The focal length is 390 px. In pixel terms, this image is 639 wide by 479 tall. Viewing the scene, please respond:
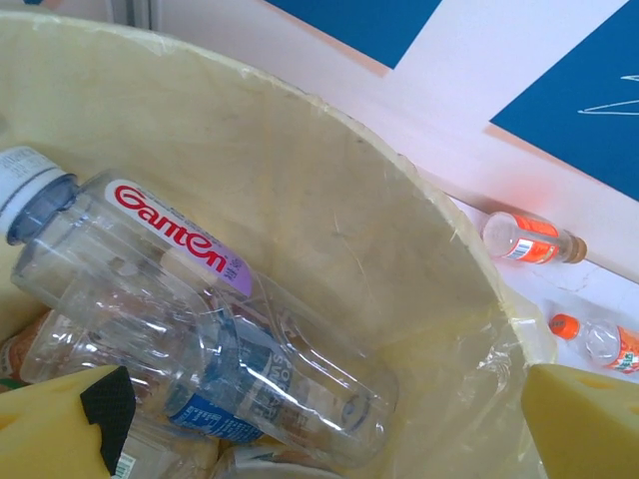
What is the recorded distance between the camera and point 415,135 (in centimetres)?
48.2

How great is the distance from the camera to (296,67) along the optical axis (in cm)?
44.1

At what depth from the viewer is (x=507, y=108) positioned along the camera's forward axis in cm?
41.6

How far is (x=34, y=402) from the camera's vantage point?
73 mm

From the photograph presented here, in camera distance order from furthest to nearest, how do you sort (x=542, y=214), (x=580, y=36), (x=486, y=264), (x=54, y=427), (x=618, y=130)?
(x=542, y=214), (x=618, y=130), (x=580, y=36), (x=486, y=264), (x=54, y=427)

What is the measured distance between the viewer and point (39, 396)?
0.075 m

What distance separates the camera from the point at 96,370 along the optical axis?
8.8 cm

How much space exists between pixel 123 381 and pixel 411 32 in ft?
1.269

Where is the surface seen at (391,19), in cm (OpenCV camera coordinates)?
(6.7, -20.6, 36.6)

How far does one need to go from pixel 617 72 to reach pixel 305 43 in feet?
0.976

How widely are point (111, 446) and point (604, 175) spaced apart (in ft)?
1.801

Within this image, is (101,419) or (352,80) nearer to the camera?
(101,419)

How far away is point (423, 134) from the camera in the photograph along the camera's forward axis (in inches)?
18.85

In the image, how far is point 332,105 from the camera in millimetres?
475

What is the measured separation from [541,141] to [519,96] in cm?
7.1

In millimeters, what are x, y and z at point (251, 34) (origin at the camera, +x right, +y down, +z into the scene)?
(-74, -220, 420)

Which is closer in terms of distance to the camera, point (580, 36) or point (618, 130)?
point (580, 36)
